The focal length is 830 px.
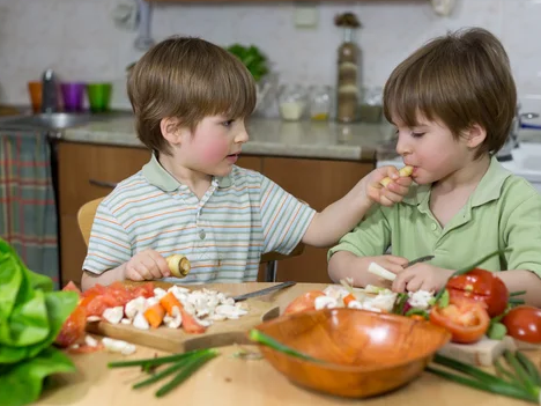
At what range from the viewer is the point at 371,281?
1529 mm

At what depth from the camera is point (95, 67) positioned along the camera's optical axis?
11.8 feet

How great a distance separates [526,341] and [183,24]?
8.39 ft

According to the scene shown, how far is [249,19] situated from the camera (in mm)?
3331

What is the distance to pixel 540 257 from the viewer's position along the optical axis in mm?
1448

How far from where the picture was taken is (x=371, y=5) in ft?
10.3

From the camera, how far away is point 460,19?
304cm

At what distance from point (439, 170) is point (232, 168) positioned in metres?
0.47

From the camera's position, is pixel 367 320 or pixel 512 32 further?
pixel 512 32

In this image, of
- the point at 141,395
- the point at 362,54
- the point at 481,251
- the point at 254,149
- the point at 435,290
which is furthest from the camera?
the point at 362,54

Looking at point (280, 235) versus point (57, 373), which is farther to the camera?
point (280, 235)

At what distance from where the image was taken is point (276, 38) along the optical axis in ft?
10.9

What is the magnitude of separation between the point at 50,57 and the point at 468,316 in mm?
2938

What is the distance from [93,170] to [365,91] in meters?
1.08

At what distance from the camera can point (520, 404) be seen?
3.31 ft

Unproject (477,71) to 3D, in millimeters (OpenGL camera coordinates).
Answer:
(396, 252, -1577)

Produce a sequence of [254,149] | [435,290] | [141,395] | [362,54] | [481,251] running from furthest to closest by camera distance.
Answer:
[362,54]
[254,149]
[481,251]
[435,290]
[141,395]

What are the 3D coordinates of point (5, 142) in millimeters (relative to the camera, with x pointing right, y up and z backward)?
(-953, 216, -2994)

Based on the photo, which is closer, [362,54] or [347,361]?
[347,361]

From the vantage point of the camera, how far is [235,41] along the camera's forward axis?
11.0 ft

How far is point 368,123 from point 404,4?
0.47 metres

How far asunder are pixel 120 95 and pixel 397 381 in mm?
2789

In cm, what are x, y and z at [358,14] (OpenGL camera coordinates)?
(34, 73, -318)
